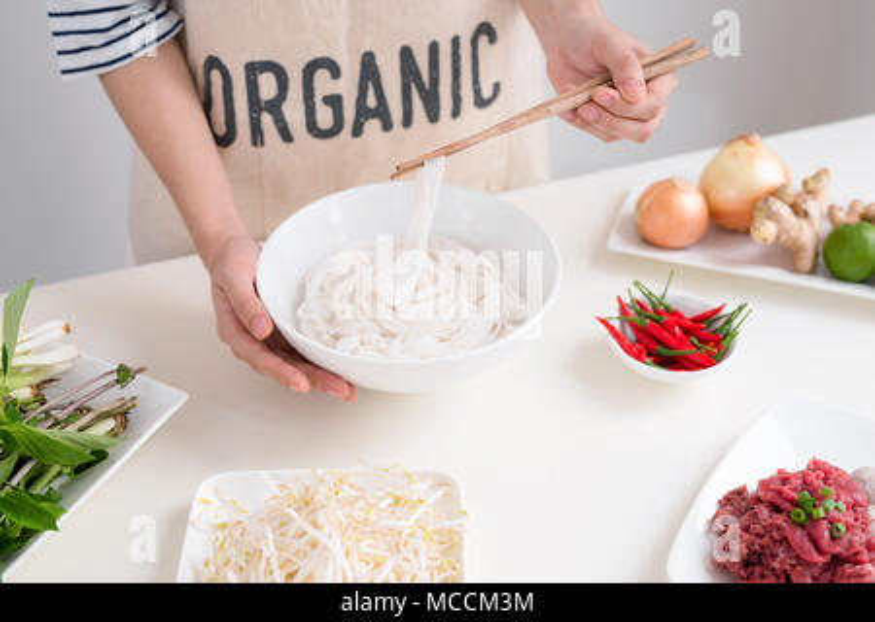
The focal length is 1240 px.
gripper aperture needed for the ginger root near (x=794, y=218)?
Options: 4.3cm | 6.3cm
6.3cm
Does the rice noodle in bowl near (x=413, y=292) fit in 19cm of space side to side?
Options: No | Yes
Yes
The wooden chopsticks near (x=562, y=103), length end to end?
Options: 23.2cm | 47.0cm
23.2cm
